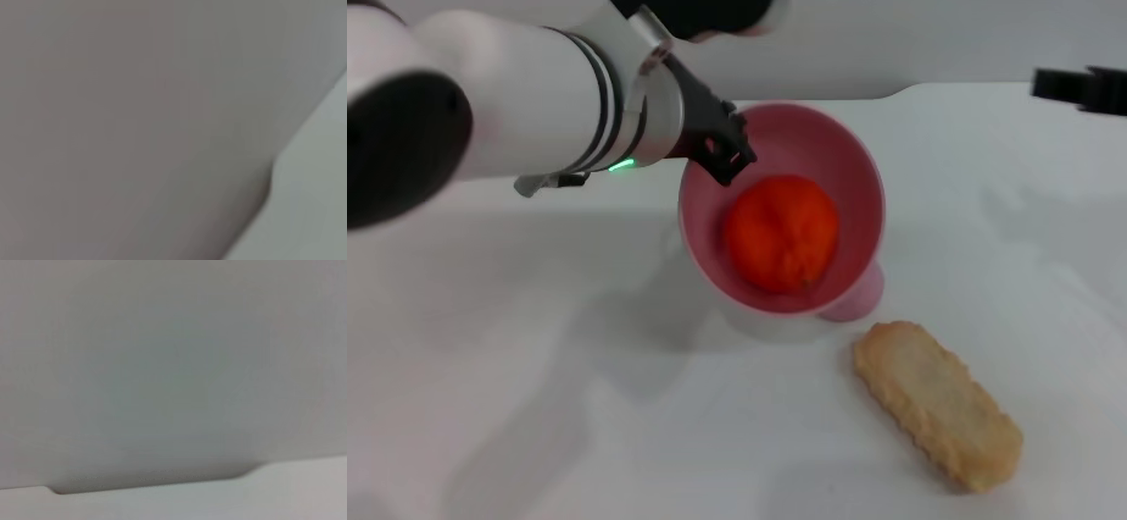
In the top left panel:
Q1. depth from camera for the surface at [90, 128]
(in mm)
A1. 373

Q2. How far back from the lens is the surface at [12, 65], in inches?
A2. 12.9

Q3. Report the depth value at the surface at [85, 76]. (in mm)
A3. 361

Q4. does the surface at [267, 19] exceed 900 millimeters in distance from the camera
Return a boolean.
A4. false

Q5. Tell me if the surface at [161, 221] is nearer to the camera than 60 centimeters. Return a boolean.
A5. true

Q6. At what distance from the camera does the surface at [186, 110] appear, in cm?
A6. 42.7

